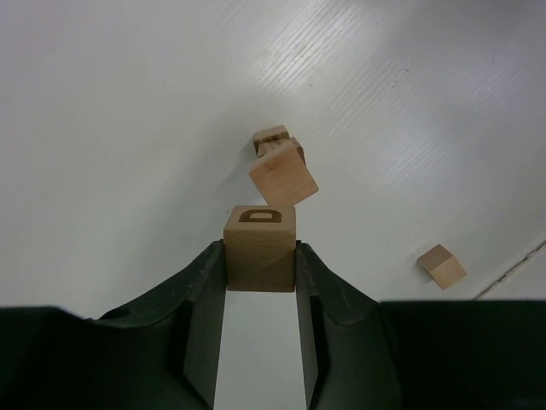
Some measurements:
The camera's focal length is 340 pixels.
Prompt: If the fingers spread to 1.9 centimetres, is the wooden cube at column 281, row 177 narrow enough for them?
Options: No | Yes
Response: No

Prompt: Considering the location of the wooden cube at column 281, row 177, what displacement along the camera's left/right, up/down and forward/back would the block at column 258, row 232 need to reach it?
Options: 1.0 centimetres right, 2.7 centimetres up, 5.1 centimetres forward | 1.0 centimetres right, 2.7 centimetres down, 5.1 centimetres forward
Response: 1.0 centimetres right, 2.7 centimetres up, 5.1 centimetres forward

